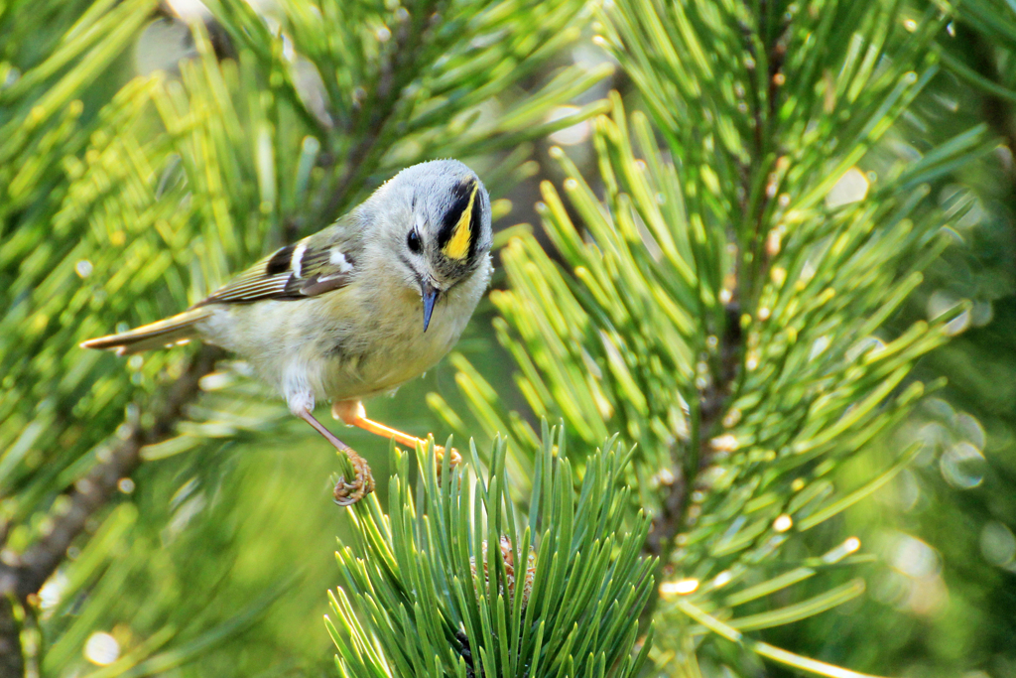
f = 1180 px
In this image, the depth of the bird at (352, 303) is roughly 0.220m.
